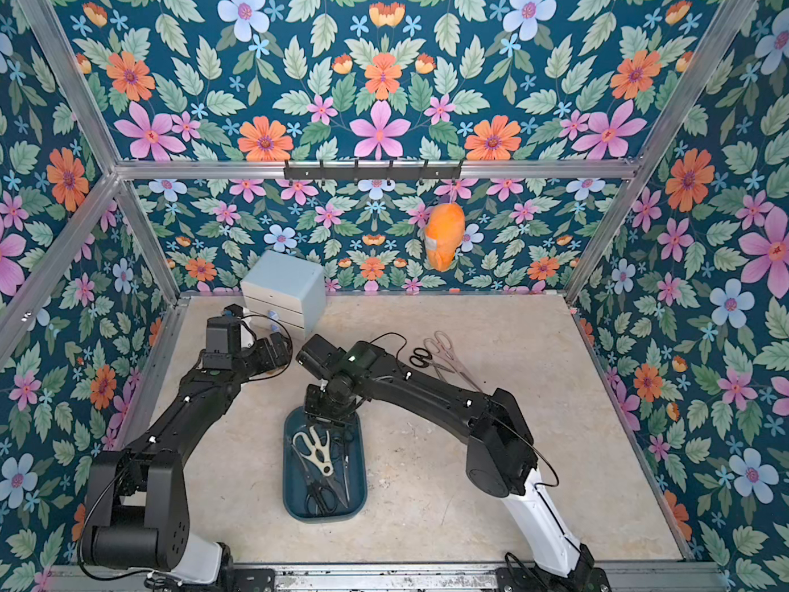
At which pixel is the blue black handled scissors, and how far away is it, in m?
(315, 500), 0.846 m
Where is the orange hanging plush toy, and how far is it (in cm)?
(445, 236), 98.8 cm
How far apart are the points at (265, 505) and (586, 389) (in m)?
0.816
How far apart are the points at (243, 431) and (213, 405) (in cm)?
37.8
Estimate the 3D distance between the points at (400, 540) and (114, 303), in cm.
83.6
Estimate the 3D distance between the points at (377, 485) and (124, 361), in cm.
68.9
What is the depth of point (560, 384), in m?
1.040
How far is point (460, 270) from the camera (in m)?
1.213
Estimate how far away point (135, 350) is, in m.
1.094
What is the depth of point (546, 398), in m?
1.013
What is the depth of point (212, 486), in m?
0.883
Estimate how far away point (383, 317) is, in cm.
117.4
